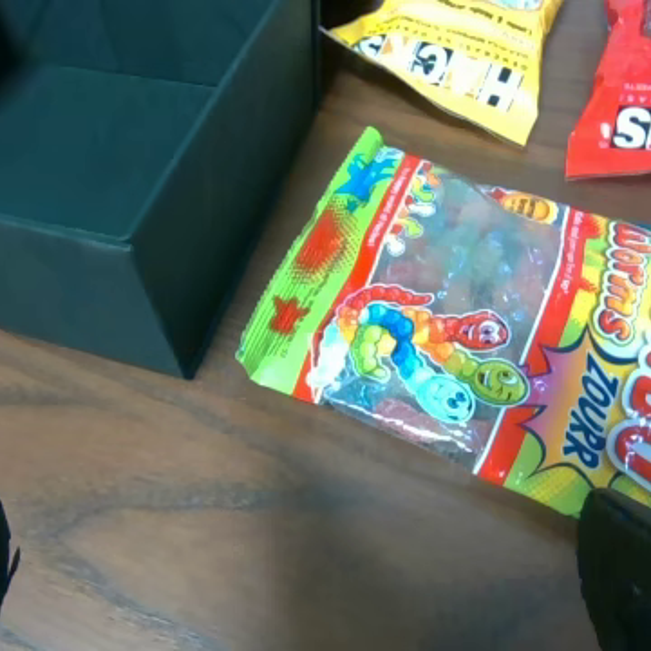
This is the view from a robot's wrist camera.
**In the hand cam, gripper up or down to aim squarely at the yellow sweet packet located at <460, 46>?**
up

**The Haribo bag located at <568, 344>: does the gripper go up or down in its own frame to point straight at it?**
down

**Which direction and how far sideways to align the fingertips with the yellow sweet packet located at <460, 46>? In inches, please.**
3.5 to the right

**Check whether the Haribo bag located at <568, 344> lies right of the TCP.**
yep

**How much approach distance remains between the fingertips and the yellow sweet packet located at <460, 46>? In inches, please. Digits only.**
10.2

